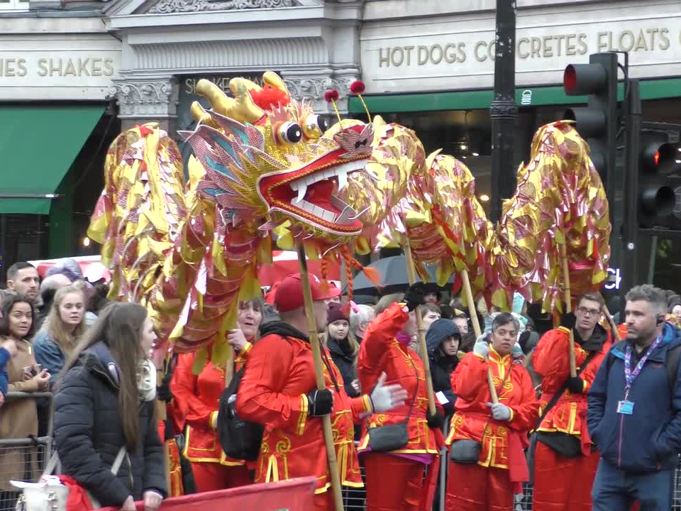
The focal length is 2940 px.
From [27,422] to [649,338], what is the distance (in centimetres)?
354

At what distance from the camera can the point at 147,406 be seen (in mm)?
12632

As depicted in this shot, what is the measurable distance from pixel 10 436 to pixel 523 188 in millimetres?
4203

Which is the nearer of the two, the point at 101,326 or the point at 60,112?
the point at 101,326

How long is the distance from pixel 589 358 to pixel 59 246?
990 inches

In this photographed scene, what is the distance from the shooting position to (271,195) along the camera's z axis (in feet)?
42.1

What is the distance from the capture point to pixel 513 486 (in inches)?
749

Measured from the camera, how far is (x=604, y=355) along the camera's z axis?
763 inches

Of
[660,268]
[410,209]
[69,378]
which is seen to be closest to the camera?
[69,378]

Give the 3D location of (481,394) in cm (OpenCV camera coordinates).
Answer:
(90, 88, 1878)

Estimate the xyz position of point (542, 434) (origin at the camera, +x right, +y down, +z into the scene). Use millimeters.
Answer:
(1336, 1186, 19486)

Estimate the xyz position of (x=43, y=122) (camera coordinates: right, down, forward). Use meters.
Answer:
(-4.47, -2.00, 44.28)

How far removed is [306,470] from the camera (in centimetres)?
1377

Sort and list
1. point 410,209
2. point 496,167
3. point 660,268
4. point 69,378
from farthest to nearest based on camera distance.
point 660,268 → point 496,167 → point 410,209 → point 69,378

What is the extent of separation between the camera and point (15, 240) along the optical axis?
1744 inches

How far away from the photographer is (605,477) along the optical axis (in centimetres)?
1672

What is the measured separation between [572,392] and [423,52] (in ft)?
67.5

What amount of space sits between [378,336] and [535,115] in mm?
21999

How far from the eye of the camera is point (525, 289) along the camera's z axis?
62.7ft

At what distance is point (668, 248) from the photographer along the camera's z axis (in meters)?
34.8

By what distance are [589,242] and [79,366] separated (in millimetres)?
7576

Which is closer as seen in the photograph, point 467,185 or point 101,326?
point 101,326

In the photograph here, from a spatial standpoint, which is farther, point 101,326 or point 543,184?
point 543,184
